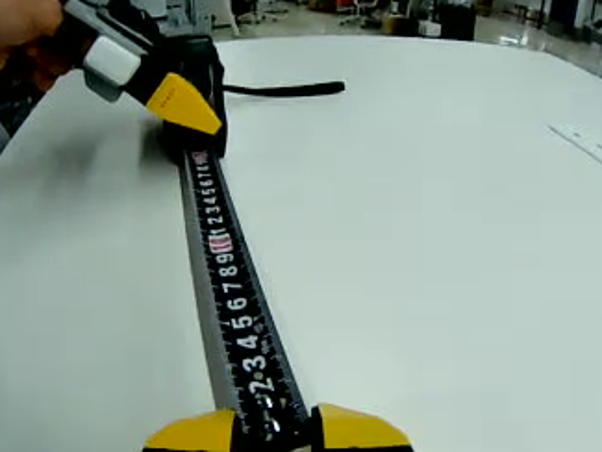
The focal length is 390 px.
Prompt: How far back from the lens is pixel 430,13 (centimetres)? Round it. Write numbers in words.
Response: Four hundred eighteen centimetres.

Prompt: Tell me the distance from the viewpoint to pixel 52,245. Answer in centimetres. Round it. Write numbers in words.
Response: Twenty centimetres.

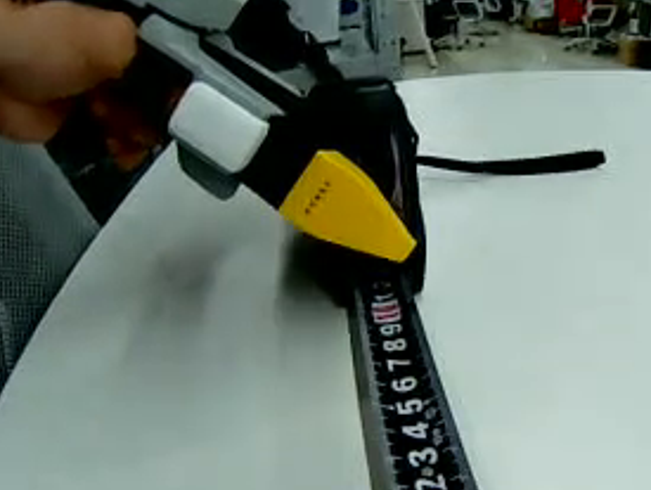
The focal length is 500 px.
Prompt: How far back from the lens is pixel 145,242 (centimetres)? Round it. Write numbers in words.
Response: Thirty-one centimetres.

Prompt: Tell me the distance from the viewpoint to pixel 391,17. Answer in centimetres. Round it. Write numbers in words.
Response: Ninety-six centimetres.

